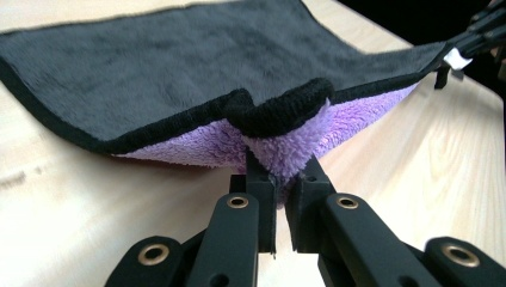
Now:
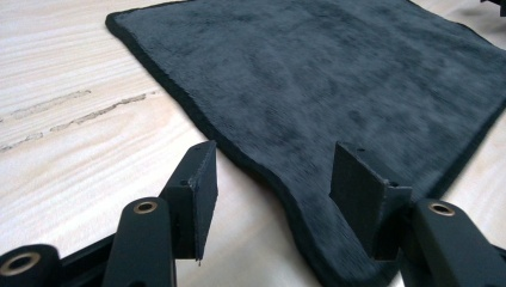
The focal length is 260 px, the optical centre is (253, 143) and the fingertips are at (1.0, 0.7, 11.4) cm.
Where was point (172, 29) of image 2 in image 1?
[70, 59]
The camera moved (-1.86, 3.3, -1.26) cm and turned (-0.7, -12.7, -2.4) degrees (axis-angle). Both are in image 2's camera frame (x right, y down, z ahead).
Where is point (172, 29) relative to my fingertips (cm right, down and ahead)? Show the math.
Match in image 1: (70, 59)
Lens distortion: small
Without the rotation = (70, 59) rotated by (0.7, 12.7, 2.4) degrees = (148, 60)
Parallax in y = 60 - 29 = 31 px
Pixels from centre = 60 - 143 = -83 px
Depth = (focal length * move down - pixels from centre * move ahead) / parallax = (260 * 3.3 - (-83) * (-1.26)) / 31 = (858 - 104.58) / 31 = 753.42 / 31 = 24.3 cm
Right of the camera = (x - centre x) * depth / focal length = (172 - 253) * 24.3 / 260 = -7.6 cm
Down from the camera = (y - centre y) * depth / focal length = (29 - 143) * 24.3 / 260 = -10.7 cm
From the fingertips = (right, down, depth) - fingertips = (-7.6, -10.7, 24.3) - (1.0, 0.7, 11.4) = (-8.6, -11.4, 12.9) cm
Is that point where the fingertips would close? no
